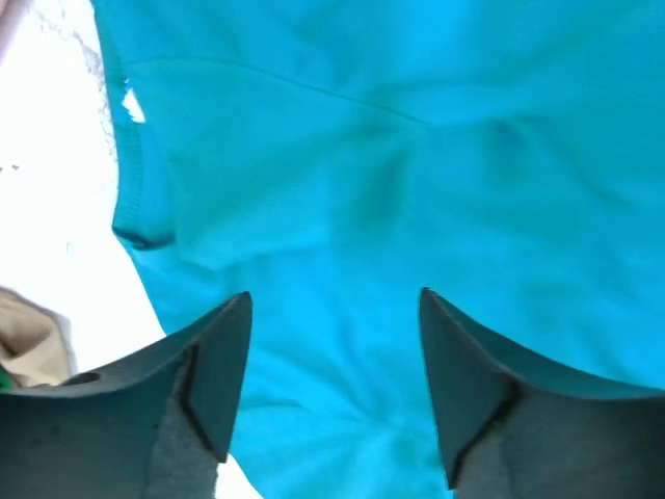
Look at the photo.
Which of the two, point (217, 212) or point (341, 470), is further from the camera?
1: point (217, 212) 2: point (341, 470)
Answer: 2: point (341, 470)
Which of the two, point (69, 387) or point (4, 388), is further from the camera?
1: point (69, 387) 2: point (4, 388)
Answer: 2: point (4, 388)
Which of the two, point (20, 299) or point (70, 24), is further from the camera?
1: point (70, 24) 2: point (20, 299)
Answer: 2: point (20, 299)
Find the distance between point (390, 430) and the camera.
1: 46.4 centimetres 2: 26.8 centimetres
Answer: 2: 26.8 centimetres
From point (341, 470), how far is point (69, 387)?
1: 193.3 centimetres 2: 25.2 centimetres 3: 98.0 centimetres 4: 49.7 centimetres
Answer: 2: 25.2 centimetres
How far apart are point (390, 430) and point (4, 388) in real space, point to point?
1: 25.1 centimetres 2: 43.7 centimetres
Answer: 1: 25.1 centimetres
